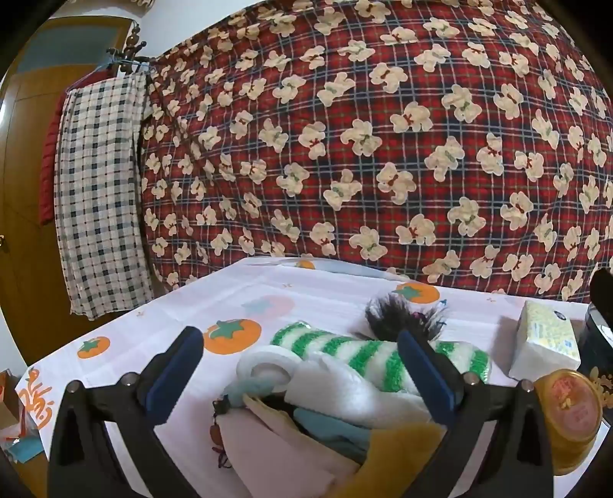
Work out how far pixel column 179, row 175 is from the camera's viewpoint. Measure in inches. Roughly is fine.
The depth is 26 inches.
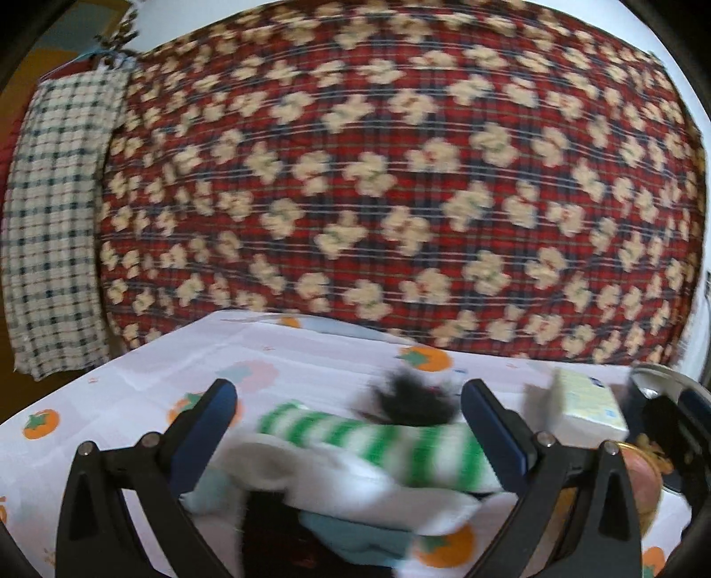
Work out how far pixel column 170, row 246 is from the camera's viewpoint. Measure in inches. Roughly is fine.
The depth is 22 inches.
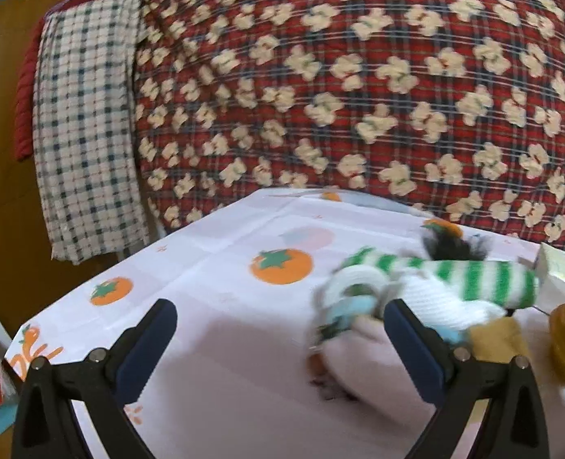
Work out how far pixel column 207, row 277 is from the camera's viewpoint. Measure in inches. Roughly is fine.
The depth is 11 inches.
